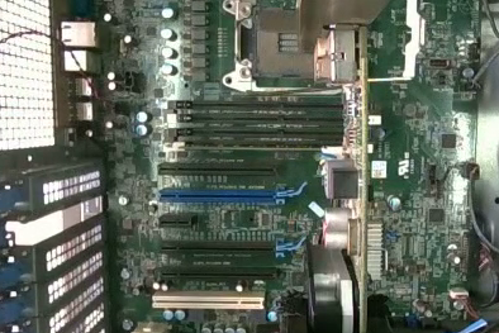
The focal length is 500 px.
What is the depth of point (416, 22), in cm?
32.5
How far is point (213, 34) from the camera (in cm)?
37.4
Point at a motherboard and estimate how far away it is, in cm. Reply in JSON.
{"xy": [232, 175], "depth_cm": 37.9}
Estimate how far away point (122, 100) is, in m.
0.379
